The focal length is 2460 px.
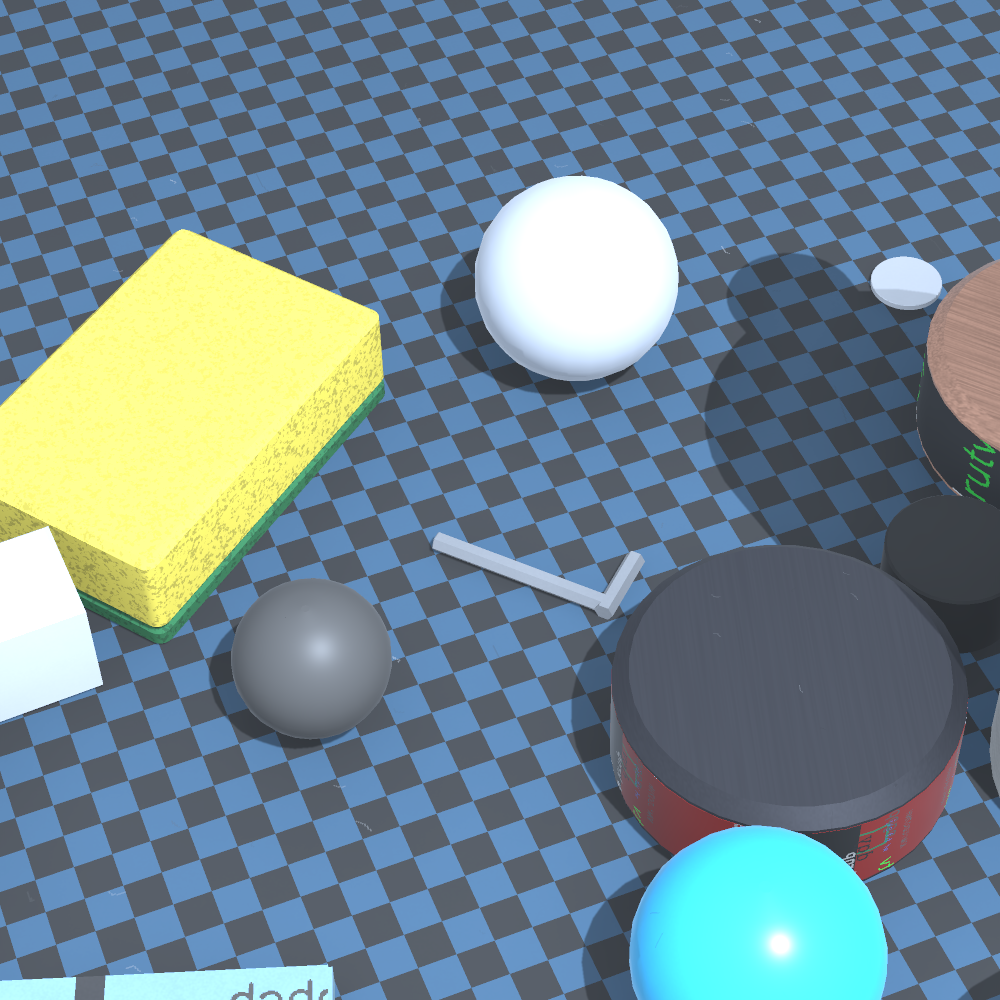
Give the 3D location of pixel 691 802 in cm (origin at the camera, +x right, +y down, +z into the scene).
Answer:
(4.4, 7.0, 56.7)

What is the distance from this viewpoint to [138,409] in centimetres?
64.8

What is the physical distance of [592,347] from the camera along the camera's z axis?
0.664 metres

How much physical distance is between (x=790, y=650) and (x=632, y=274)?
0.406ft

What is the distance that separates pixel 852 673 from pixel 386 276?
0.698ft

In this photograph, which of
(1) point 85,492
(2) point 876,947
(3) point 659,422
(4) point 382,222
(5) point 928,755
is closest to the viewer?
(2) point 876,947

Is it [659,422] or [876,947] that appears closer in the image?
[876,947]

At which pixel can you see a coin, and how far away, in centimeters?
(906, 283), 71.8 centimeters

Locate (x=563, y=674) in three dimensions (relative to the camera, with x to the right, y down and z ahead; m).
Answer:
(0.016, 0.045, 0.630)

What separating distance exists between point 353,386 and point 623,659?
0.128 metres

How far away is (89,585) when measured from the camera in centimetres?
63.6

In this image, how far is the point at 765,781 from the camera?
56.6 centimetres

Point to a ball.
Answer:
(311, 658)

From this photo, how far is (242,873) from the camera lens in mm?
593

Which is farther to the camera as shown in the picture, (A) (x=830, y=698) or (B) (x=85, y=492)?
(B) (x=85, y=492)

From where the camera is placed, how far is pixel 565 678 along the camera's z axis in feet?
2.065

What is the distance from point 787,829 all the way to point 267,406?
183mm

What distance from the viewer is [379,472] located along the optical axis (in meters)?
0.676

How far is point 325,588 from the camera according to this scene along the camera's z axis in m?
0.602
